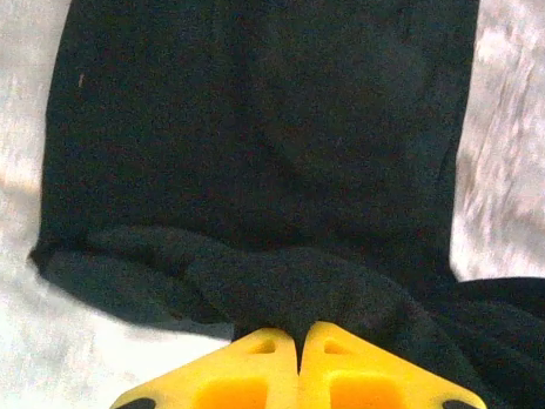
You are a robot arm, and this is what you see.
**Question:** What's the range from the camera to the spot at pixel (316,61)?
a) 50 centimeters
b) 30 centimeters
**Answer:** b

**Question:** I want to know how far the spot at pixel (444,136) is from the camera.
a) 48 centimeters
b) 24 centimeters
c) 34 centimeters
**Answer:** c

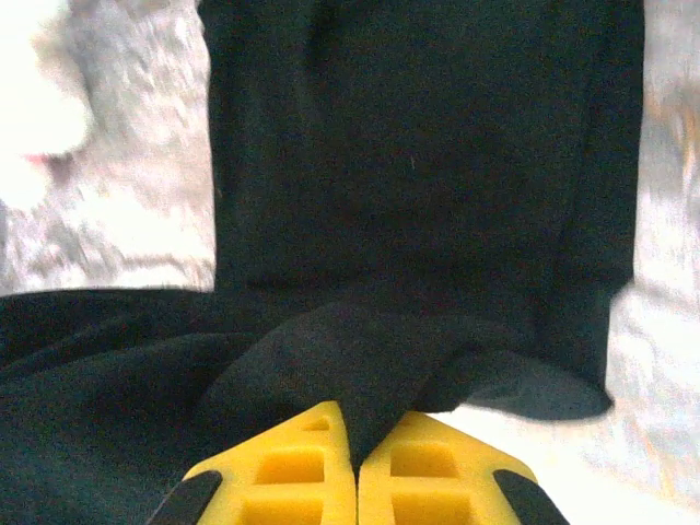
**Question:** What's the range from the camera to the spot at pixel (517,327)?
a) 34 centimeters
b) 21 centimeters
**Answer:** b

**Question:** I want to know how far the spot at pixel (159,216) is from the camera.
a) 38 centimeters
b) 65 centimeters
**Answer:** a

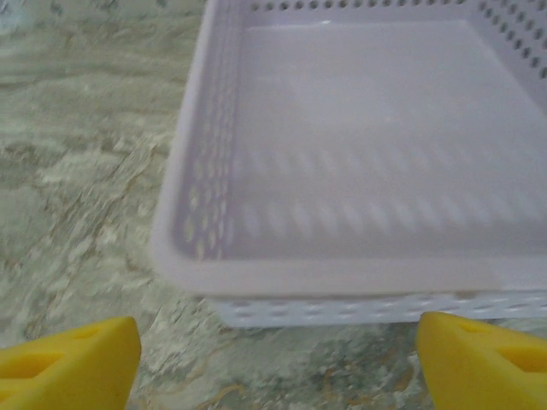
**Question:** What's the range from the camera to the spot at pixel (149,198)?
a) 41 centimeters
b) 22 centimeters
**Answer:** b

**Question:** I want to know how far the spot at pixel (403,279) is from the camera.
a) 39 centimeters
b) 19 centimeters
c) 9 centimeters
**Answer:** c

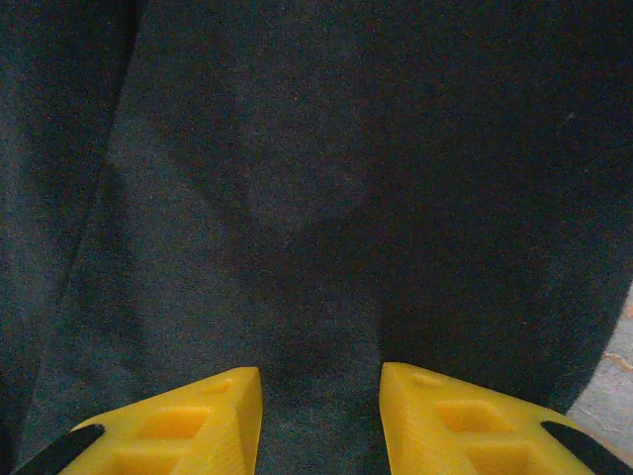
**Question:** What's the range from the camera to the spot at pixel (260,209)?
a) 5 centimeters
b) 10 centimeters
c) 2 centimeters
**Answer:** b

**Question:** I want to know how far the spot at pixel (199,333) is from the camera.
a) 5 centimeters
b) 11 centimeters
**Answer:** b

